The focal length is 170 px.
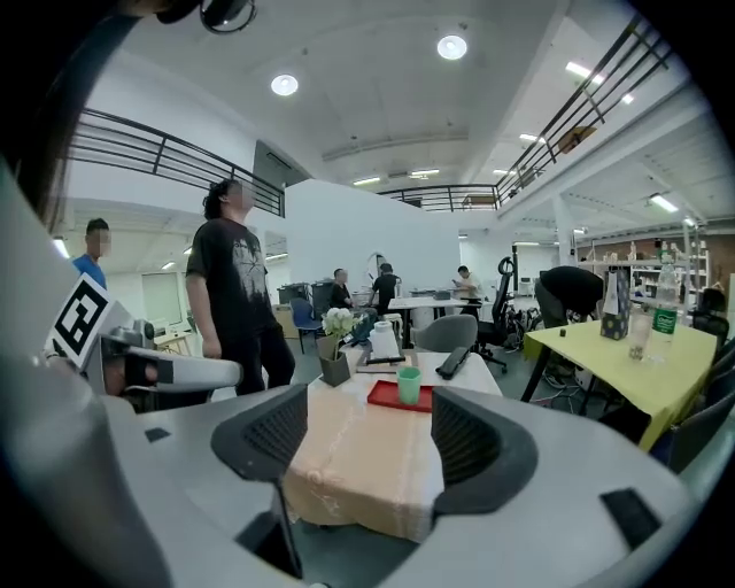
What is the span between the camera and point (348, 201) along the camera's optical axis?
328.9cm

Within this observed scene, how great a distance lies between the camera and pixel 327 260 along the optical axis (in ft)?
11.098

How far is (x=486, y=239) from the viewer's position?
414.9 centimetres

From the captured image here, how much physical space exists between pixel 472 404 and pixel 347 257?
3400 mm

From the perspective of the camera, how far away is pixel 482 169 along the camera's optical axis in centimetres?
364.6

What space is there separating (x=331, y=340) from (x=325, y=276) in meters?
2.946

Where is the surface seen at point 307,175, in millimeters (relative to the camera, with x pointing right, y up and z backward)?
(-1694, 3405, -4068)

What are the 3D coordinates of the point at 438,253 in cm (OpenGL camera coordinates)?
(134.1, 86.0, -314.5)

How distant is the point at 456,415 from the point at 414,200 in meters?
5.251

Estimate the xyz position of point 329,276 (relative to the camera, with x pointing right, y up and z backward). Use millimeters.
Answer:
(-785, 433, -3390)

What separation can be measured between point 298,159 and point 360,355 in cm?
505.5

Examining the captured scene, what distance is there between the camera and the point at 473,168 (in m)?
3.831

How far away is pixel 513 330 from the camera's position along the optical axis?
6.009 feet

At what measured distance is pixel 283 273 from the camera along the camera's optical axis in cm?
383.5

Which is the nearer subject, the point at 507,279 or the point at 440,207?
the point at 507,279

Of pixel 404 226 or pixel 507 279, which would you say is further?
pixel 404 226

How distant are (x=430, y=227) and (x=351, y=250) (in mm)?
1607

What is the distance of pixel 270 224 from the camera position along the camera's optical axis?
10.013 ft

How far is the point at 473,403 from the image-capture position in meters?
0.072

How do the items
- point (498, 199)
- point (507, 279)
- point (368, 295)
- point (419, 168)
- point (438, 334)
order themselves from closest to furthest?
point (438, 334) → point (507, 279) → point (368, 295) → point (498, 199) → point (419, 168)

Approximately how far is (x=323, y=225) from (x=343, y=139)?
9.593ft

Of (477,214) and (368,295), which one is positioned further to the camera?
(477,214)

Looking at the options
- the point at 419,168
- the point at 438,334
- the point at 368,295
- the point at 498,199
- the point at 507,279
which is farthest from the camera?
the point at 419,168
